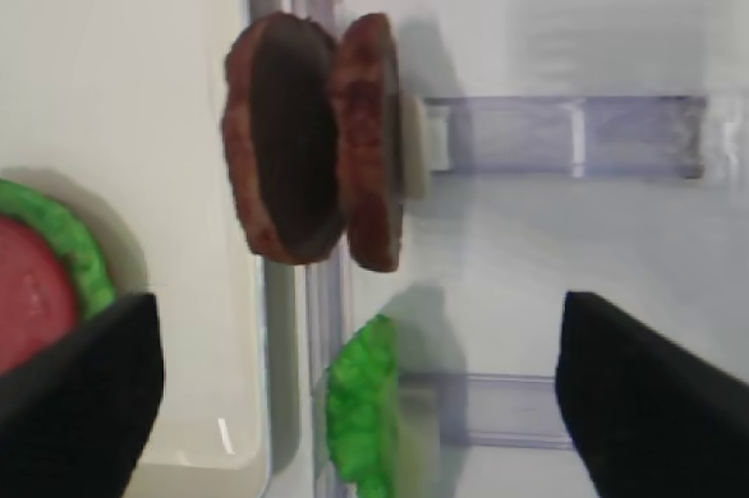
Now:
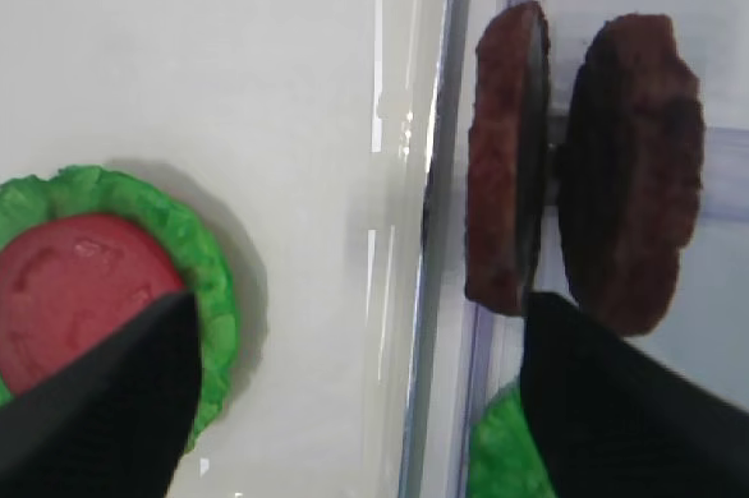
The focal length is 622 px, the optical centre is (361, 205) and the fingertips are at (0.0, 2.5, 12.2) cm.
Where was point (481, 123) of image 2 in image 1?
[227, 113]
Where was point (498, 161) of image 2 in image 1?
[238, 141]
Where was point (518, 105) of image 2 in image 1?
[247, 96]
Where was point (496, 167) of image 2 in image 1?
[238, 146]
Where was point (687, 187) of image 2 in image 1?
[371, 147]
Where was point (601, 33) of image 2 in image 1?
[347, 32]
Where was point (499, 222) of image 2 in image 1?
[247, 189]
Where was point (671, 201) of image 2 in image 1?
[360, 159]
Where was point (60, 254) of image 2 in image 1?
out of view
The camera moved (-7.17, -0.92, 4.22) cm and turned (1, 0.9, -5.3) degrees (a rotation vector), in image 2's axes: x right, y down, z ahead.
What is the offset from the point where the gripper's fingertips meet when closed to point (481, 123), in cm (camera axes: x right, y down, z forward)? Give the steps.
Same point in image 1: (227, 113)
Lens distortion: small
With the camera's turn undone = (227, 113) rotated by (-1, -0.9, 5.3) degrees = (226, 111)
Shift in x = 226 - 481 = -255 px
Pixels from centre = 226 - 361 = -135 px
Depth = (focal length * move right - pixels from centre * move ahead) / shift = (622 * (-7.17) - (-135) * 4.22) / (-255) = (-4459.74 - (-569.7)) / (-255) = -3890.04 / (-255) = 15.3 cm
Right of the camera = (x - centre x) * depth / focal length = (481 - 361) * 15.3 / 622 = 3.0 cm
Down from the camera = (y - centre y) * depth / focal length = (123 - 205) * 15.3 / 622 = -2.0 cm
Offset = (right, down, depth) - fingertips = (3.0, -2.0, 15.3) - (0.0, 2.5, 12.2) = (3.0, -4.5, 3.1) cm
Between the fingers? no
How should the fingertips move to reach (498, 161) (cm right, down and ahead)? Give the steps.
Same point in image 1: (238, 141)
Lens distortion: small
With the camera's turn undone = (238, 141) rotated by (-1, -0.9, 5.3) degrees = (234, 140)
Shift in x = 234 - 498 = -264 px
Pixels from centre = 234 - 361 = -127 px
Depth = (focal length * move right - pixels from centre * move ahead) / shift = (622 * (-7.17) - (-127) * 4.22) / (-264) = (-4459.74 - (-535.94)) / (-264) = -3923.8 / (-264) = 14.9 cm
Right of the camera = (x - centre x) * depth / focal length = (498 - 361) * 14.9 / 622 = 3.3 cm
Down from the camera = (y - centre y) * depth / focal length = (161 - 205) * 14.9 / 622 = -1.1 cm
Offset = (right, down, depth) - fingertips = (3.3, -1.1, 14.9) - (0.0, 2.5, 12.2) = (3.3, -3.6, 2.7) cm
Between the fingers? no
